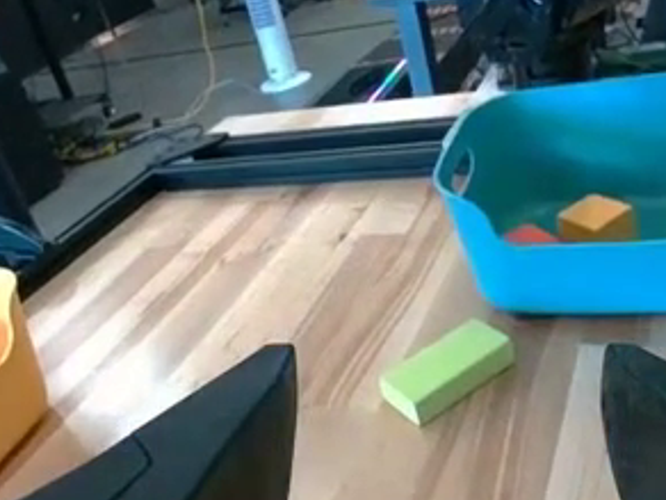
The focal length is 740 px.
So how long's the green block? A rough figure will do. Use a full sentence. A ruler laid along the green block would read about 6 cm.
Across, is the green block bigger than 8 cm? No
what's the real distance the green block at (450, 368) to the teal tray at (658, 179)
A rough figure will do. Use a full sentence. A straight line from the green block to the teal tray would be 20 cm long.
